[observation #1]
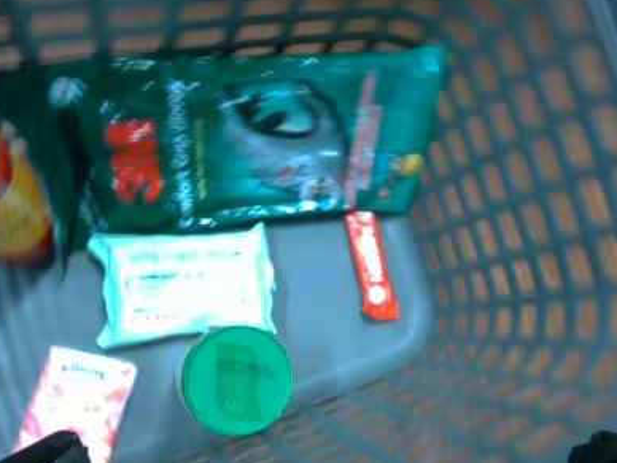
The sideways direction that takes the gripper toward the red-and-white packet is left.
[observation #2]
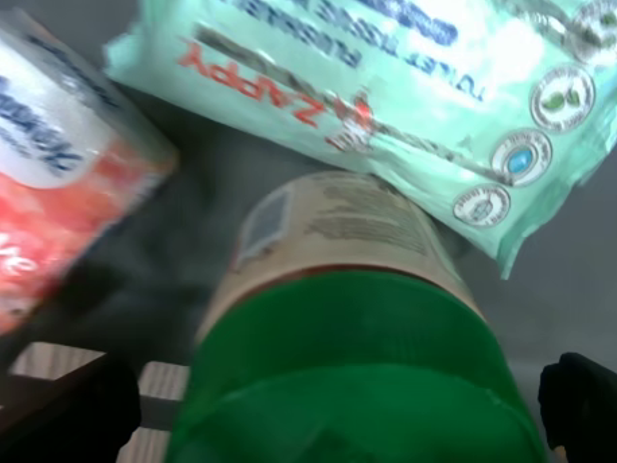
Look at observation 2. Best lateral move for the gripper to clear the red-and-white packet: right.
